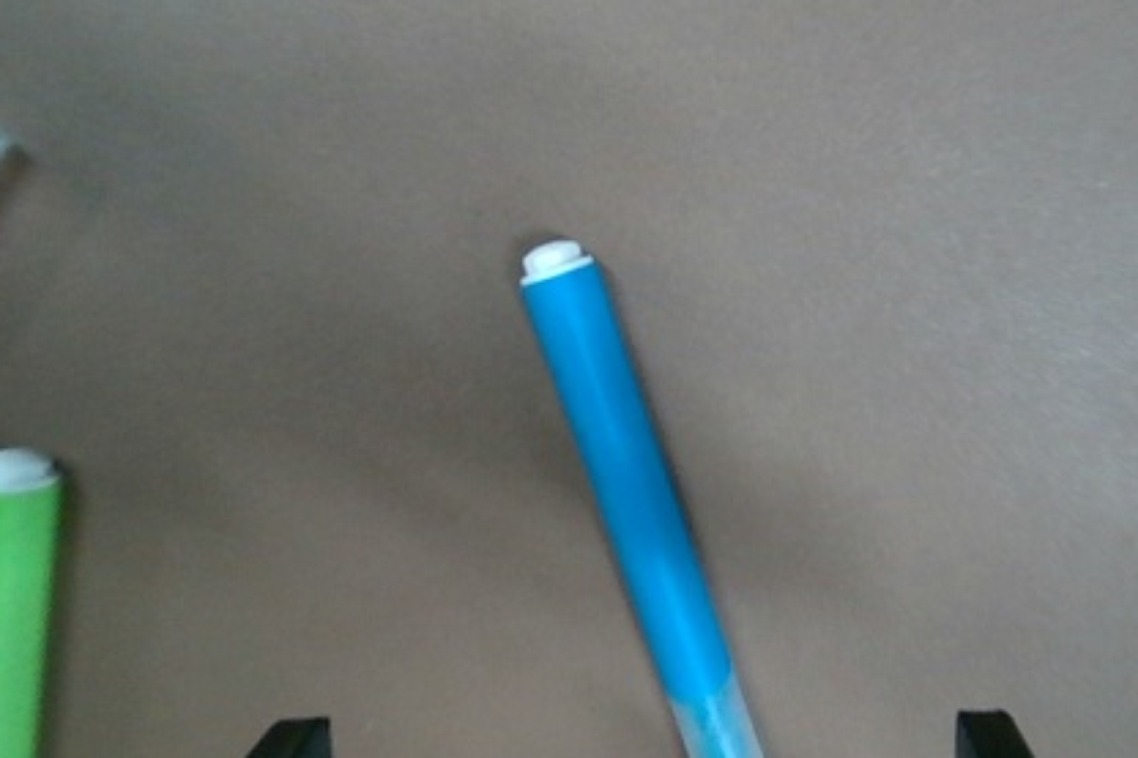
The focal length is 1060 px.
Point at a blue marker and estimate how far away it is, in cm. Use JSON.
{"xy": [641, 510], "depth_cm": 21.4}
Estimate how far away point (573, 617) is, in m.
0.230
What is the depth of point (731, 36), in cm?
21.3
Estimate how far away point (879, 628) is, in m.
0.231
